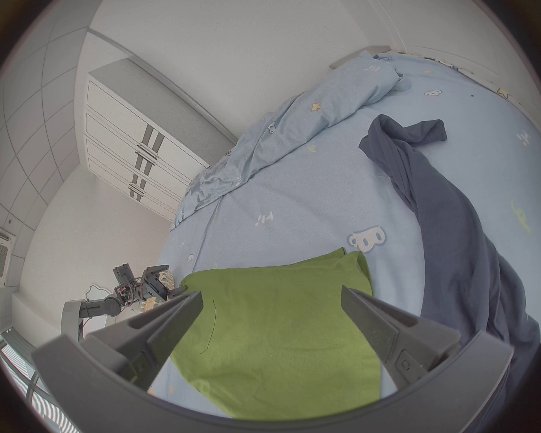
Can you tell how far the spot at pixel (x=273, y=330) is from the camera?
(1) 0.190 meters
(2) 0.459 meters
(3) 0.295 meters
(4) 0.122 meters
1
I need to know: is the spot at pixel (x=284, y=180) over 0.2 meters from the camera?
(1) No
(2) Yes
2
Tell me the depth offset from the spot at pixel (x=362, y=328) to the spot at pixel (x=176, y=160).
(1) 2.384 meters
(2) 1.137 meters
2
